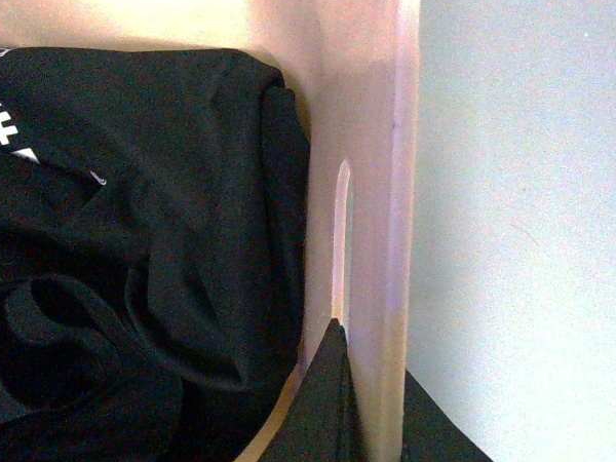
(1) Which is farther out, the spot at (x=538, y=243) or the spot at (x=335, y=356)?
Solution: spot at (x=538, y=243)
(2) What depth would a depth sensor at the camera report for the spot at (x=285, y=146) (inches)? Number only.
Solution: 7.2
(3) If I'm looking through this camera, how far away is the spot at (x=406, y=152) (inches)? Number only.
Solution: 2.5
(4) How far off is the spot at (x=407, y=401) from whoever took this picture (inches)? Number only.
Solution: 2.7
